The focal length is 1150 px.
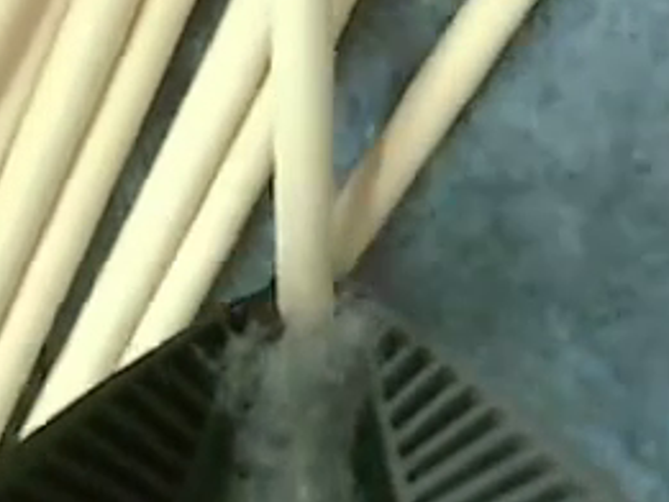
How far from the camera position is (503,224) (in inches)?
4.81

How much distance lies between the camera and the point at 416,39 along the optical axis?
11.1 centimetres

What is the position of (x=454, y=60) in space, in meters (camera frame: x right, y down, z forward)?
(0.011, -0.018, 0.108)

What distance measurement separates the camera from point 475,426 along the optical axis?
0.108 meters

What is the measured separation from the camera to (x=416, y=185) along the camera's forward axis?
0.393 ft

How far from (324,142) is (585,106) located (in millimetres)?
28

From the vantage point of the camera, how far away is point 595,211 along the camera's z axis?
4.77 inches

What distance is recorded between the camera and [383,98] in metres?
0.115

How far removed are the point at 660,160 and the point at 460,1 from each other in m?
0.027

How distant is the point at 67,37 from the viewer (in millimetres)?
102

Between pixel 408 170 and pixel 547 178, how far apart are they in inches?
0.58

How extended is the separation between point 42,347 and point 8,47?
38mm

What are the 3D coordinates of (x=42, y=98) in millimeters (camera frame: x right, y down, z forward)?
(-27, -14, 105)

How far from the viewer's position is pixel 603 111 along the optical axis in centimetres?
11.5

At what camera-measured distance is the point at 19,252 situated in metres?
0.114

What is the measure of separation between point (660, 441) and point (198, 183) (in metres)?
0.063

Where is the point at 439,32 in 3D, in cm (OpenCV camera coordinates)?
(1.0, -2.1, 11.1)

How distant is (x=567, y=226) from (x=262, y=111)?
3.5cm
